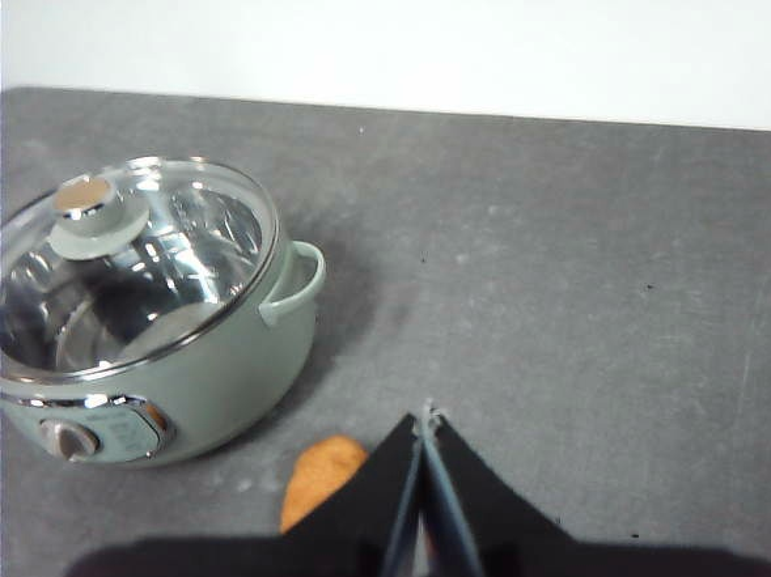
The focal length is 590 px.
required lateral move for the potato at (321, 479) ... Left
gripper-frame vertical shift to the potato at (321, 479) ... 7 inches down
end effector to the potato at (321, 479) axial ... 9 inches
